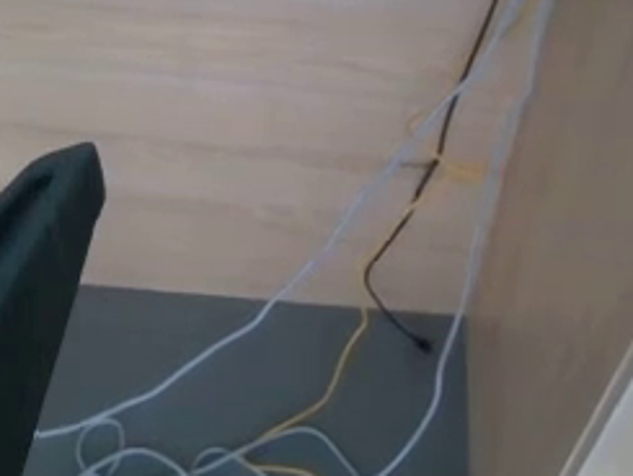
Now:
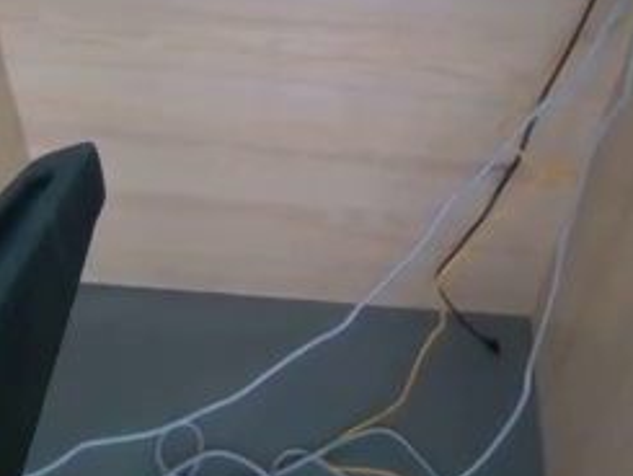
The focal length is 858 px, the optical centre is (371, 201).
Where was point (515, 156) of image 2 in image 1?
[435, 153]
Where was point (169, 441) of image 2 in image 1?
[89, 438]
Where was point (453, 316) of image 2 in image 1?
[380, 314]
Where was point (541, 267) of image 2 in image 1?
[469, 265]
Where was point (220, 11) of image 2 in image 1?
[127, 5]
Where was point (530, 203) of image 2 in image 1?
[453, 200]
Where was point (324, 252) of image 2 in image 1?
[251, 249]
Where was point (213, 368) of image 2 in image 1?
[138, 365]
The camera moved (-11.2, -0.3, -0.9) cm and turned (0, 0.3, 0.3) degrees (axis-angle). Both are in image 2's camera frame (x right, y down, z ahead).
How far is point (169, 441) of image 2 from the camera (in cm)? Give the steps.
Same point in image 1: (89, 438)
Lens distortion: small
Without the rotation = (89, 438) rotated by (0, -0.3, -0.3) degrees = (85, 440)
Disparity in x = 85 - 169 = -84 px
Pixels from centre = 85 - 371 = -286 px
Depth = (focal length * move right - pixels from centre * move ahead) / disparity = (858 * (-11.2) - (-286) * (-0.9)) / (-84) = (-9609.6 - 257.4) / (-84) = -9867 / (-84) = 117.5 cm
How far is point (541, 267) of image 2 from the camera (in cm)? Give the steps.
Same point in image 1: (469, 265)
Lens distortion: small
Without the rotation = (469, 265) rotated by (0, -0.3, -0.3) degrees = (465, 264)
Disparity in x = 465 - 541 = -76 px
Pixels from centre = 465 - 371 = 94 px
Depth = (focal length * move right - pixels from centre * move ahead) / disparity = (858 * (-11.2) - 94 * (-0.9)) / (-76) = (-9609.6 - (-84.6)) / (-76) = -9525 / (-76) = 125.3 cm
